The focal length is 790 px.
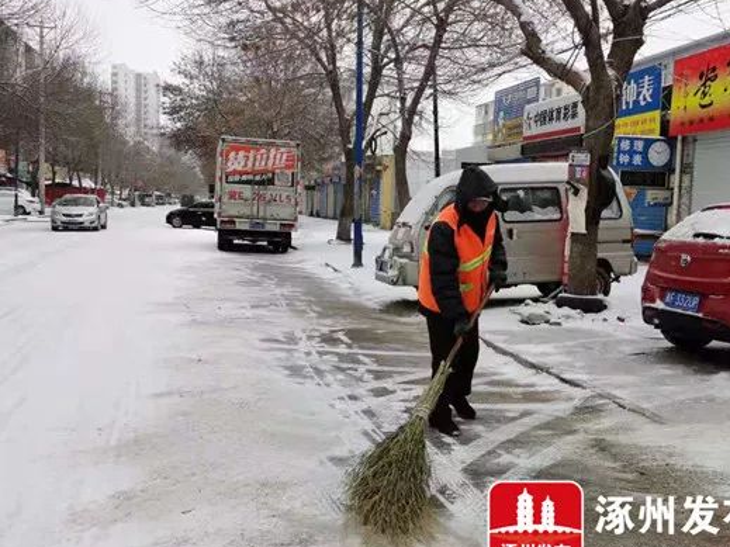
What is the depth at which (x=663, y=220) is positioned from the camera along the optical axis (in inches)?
782

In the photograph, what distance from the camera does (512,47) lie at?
13.3 meters

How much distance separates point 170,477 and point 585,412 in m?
3.12

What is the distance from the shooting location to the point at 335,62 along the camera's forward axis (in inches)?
864

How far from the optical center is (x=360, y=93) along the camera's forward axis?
60.6ft

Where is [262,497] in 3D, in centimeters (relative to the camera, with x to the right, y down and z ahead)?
(-52, 114, 402)

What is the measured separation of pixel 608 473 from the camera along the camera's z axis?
449 centimetres

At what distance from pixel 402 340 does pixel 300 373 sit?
6.99ft

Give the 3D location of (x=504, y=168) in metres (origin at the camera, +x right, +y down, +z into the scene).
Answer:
(2.04, -1.55, 11.53)

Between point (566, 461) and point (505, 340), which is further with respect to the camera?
point (505, 340)

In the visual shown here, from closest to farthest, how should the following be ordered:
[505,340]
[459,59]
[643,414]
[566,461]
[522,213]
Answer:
[566,461] → [643,414] → [505,340] → [522,213] → [459,59]

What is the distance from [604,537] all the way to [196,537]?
1.88 m

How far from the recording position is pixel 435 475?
441cm

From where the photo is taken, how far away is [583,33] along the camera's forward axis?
32.6 ft

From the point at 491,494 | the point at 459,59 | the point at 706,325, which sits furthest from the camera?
the point at 459,59

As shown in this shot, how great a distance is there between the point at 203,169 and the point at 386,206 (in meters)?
29.6

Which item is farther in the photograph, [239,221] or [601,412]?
[239,221]

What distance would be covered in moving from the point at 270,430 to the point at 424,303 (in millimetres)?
1311

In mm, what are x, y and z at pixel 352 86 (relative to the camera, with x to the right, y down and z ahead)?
(-445, -6603, 27872)

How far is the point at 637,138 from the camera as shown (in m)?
19.4

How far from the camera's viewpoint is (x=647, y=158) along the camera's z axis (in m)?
19.5

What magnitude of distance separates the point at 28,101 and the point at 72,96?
18.1ft

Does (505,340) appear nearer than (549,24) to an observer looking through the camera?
Yes
